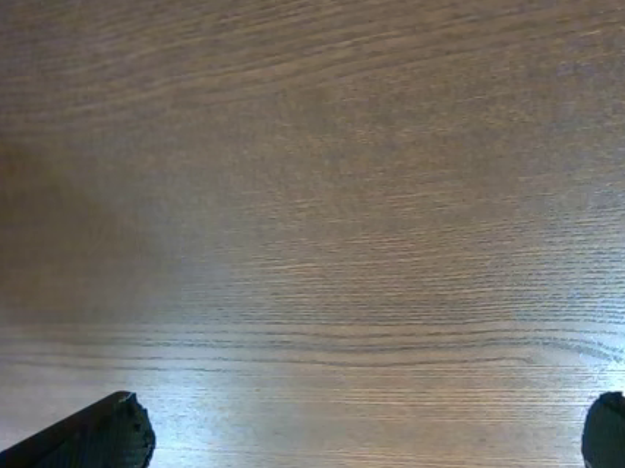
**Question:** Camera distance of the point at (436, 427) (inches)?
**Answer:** 11.3 in

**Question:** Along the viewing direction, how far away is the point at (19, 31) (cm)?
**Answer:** 30.7 cm

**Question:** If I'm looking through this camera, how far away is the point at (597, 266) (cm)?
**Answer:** 23.0 cm

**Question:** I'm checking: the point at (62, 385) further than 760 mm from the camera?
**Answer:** no

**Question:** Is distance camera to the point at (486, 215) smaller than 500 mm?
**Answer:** yes

